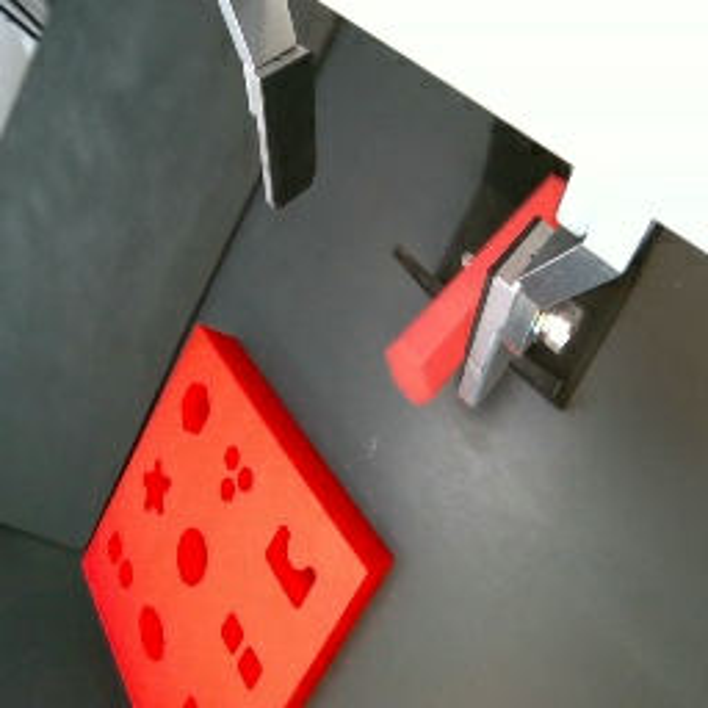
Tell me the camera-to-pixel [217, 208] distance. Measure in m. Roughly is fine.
~0.45 m
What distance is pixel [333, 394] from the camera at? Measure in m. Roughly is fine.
~0.38 m
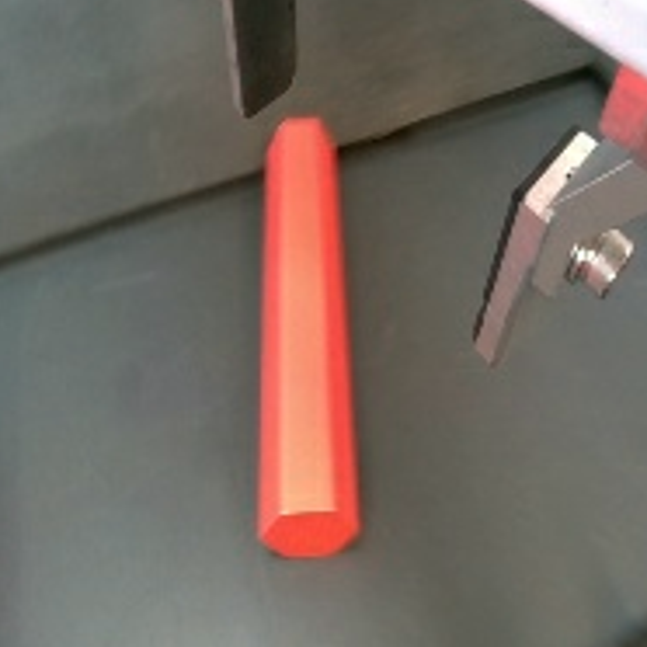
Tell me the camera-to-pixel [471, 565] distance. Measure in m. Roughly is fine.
~0.19 m
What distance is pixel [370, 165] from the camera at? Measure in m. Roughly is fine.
~0.29 m
